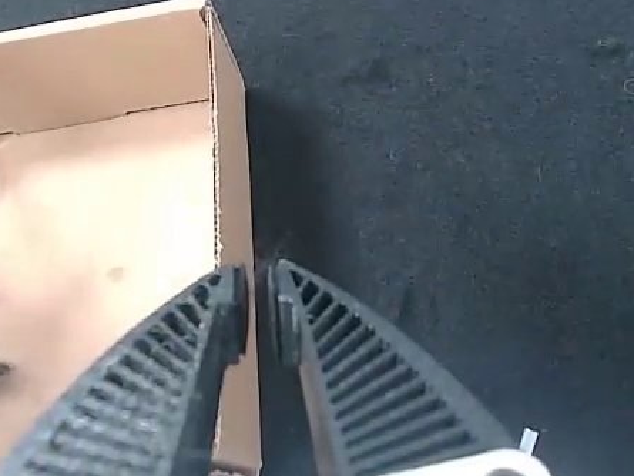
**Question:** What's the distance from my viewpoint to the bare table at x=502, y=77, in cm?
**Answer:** 24.0cm, roughly.

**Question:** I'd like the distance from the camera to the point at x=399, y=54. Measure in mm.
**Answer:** The camera is 253mm from the point at x=399, y=54.

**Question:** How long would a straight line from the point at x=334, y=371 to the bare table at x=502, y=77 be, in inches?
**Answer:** Somewhere around 6.7in.

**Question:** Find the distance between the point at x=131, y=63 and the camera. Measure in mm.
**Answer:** I'd say 231mm.

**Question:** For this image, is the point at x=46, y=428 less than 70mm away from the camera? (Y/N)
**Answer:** N.

